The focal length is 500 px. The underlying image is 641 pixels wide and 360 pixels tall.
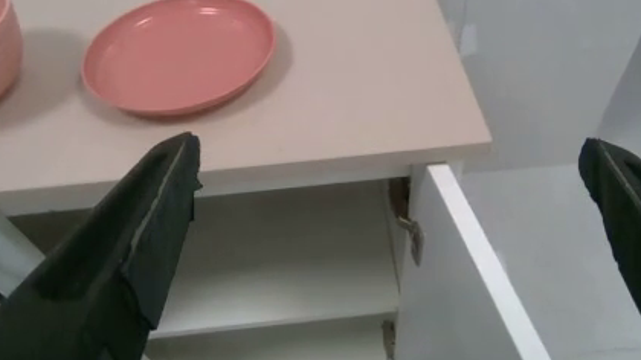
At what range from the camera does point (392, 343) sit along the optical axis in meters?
0.828

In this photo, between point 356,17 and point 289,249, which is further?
point 289,249

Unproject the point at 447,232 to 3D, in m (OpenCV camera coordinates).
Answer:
(0.102, 0.042, 0.394)

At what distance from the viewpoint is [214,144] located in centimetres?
39.4

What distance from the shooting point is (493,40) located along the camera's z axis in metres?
1.016

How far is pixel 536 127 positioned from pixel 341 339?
75.2 cm

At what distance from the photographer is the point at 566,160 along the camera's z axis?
137.7cm

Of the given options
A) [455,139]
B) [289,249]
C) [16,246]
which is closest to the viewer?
[455,139]

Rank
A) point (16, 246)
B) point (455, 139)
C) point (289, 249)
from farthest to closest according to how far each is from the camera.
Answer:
point (289, 249), point (16, 246), point (455, 139)

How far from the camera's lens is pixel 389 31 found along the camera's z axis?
1.528 feet

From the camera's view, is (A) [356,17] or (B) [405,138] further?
(A) [356,17]

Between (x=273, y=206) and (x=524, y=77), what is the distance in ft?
2.249

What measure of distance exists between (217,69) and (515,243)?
909mm

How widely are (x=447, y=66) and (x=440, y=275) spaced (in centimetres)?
18.6

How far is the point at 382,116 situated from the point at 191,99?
161 mm

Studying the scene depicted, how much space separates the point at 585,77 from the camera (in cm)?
112.0

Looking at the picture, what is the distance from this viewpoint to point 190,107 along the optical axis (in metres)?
0.402

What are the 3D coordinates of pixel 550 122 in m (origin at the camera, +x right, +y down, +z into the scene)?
(0.594, -0.148, 1.248)

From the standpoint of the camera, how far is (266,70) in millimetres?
444

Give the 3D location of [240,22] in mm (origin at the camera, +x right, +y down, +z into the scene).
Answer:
(-75, -151, 481)

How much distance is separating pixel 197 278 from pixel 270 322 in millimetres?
128

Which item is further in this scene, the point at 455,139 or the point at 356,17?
the point at 356,17

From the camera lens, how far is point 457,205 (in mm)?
381
